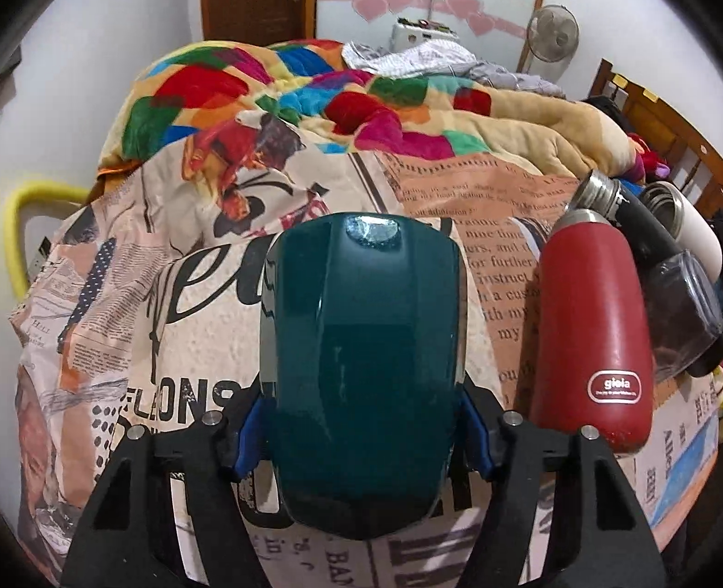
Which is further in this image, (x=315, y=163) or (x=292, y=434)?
(x=315, y=163)

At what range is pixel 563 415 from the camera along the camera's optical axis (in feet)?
0.245

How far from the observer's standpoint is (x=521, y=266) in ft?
0.506

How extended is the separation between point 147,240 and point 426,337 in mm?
371

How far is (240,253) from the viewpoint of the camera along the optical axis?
0.505 ft

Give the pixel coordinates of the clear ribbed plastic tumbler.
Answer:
[685, 306]

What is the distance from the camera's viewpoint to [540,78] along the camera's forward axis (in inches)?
18.13

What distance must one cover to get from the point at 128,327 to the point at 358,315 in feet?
0.905

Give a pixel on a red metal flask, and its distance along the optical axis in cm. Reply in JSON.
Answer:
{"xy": [593, 329], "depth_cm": 8.0}

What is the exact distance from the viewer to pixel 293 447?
7.2 centimetres

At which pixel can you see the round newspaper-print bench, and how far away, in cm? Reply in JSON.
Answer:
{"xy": [501, 251], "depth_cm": 15.9}

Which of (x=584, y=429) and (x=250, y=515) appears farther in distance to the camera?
(x=250, y=515)

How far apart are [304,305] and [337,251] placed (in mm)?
16

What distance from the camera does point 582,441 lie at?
5.6 cm

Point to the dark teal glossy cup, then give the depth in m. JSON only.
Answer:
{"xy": [365, 375], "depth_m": 0.068}

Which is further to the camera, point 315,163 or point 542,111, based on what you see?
point 542,111

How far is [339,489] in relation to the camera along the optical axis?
0.225ft

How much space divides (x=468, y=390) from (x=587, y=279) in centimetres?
7.1

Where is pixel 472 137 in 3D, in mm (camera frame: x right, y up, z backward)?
(192, 269, -410)

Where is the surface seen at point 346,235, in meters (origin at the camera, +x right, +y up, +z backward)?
(-0.004, 0.015, -0.070)

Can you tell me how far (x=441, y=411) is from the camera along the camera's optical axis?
0.075 meters

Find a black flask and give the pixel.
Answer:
[639,223]
